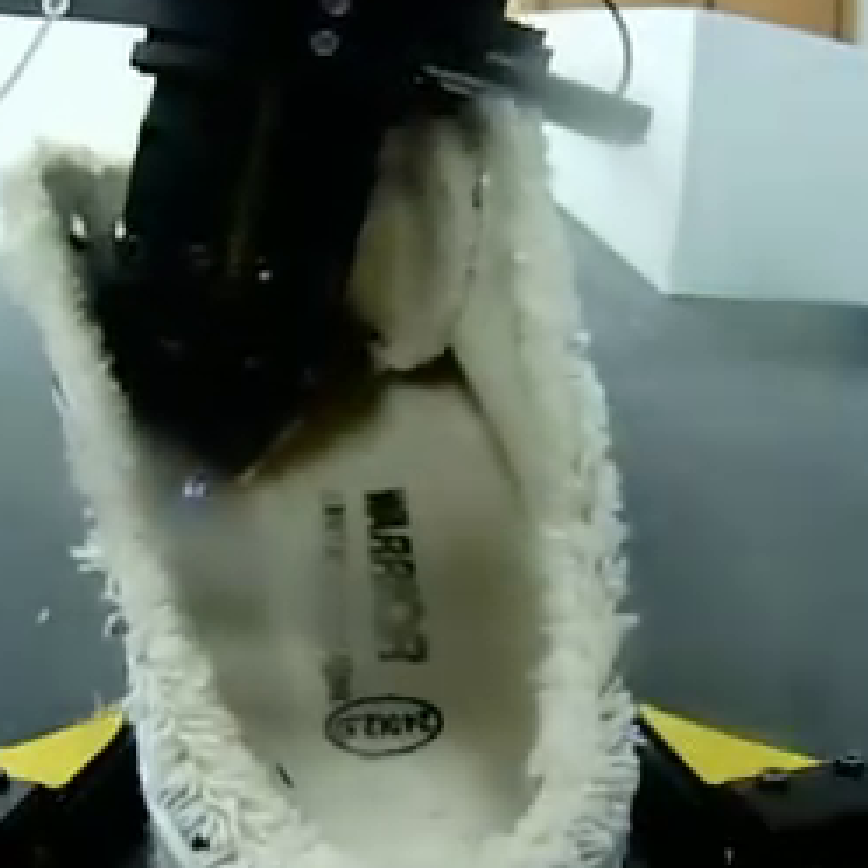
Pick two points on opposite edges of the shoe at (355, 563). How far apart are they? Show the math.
Real span: about 7.2 cm
Opposite edges: (115, 618), (617, 504)
Span in pixels = sqrt((617 - 115)^2 + (618 - 504)^2) = 515 px
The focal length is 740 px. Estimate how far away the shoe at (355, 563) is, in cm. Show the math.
Distance from the camera = focal length * real span / span in pixels = 740 * 7.2 / 515 = 10.3 cm
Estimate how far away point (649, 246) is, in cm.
35.2
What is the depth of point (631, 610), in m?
0.16
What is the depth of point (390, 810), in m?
0.10
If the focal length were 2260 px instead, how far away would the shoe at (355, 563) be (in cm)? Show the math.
Distance from the camera = focal length * real span / span in pixels = 2260 * 7.2 / 515 = 31.6 cm
